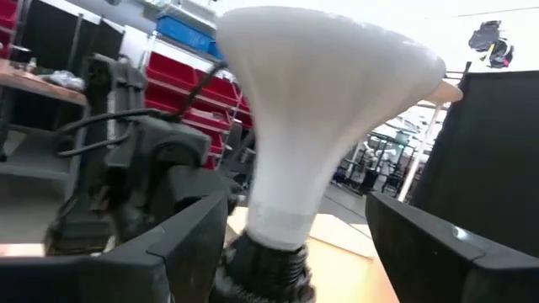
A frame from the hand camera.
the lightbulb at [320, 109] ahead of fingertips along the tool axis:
12 millimeters
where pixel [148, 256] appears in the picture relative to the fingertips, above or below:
below
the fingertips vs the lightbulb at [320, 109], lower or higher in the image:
lower
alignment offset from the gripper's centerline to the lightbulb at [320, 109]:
9 millimeters right / 34 millimeters up
